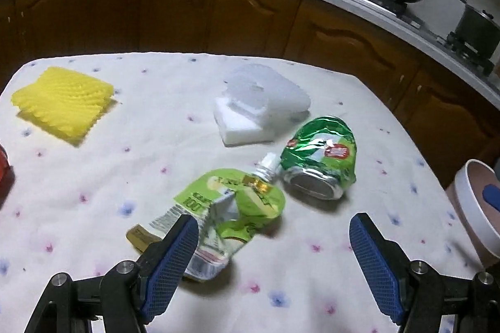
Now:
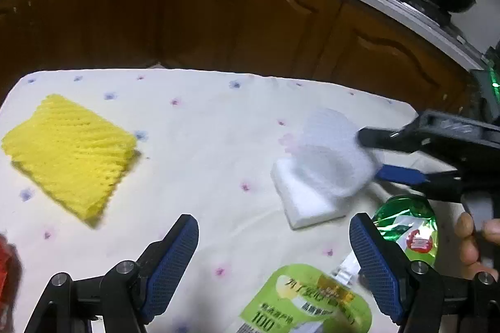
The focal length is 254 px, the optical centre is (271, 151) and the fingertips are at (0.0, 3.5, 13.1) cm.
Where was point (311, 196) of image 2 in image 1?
[239, 118]
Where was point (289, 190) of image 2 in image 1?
[222, 114]
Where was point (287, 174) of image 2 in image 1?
[223, 106]
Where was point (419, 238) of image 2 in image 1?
[336, 149]
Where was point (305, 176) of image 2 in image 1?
[237, 107]
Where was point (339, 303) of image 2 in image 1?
[257, 191]
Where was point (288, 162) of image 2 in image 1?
[224, 99]
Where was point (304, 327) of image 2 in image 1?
[224, 206]
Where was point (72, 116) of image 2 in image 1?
[67, 78]
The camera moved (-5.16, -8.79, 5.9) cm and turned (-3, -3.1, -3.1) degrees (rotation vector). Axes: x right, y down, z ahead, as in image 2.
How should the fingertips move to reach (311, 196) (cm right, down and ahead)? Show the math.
Match in image 1: (239, 118)
Lens distortion: small
Corrected for the turn = (239, 118) rotated by (3, 3.1, 3.1) degrees = (255, 103)
Disparity in y = 103 − 196 = -93 px
Pixels from centre = 103 − 151 = -48 px
Depth = (focal length × move down − pixels from centre × move ahead) / disparity = (254 × (-8.79) − (-48) × 5.9) / (-93) = (-2232.66 − (-283.2)) / (-93) = -1949.46 / (-93) = 21.0 cm
Right of the camera = (x − centre x) × depth / focal length = (311 − 271) × 21.0 / 254 = 3.3 cm
Down from the camera = (y − centre y) × depth / focal length = (196 − 151) × 21.0 / 254 = 3.7 cm
Offset = (right, down, depth) − fingertips = (3.3, 3.7, 21.0) − (0.0, 3.5, 13.1) = (3.3, 0.2, 7.9) cm
Between the fingers? no
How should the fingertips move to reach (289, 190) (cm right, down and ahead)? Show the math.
Match in image 1: (222, 114)
Lens distortion: small
Corrected for the turn = (222, 114) rotated by (3, 3.1, 3.1) degrees = (238, 98)
Disparity in y = 98 − 190 = -92 px
Pixels from centre = 98 − 151 = -53 px
Depth = (focal length × move down − pixels from centre × move ahead) / disparity = (254 × (-8.79) − (-53) × 5.9) / (-92) = (-2232.66 − (-312.7)) / (-92) = -1919.96 / (-92) = 20.9 cm
Right of the camera = (x − centre x) × depth / focal length = (289 − 271) × 20.9 / 254 = 1.5 cm
Down from the camera = (y − centre y) × depth / focal length = (190 − 151) × 20.9 / 254 = 3.2 cm
Offset = (right, down, depth) − fingertips = (1.5, 3.2, 20.9) − (0.0, 3.5, 13.1) = (1.5, -0.3, 7.8) cm
Between the fingers? no
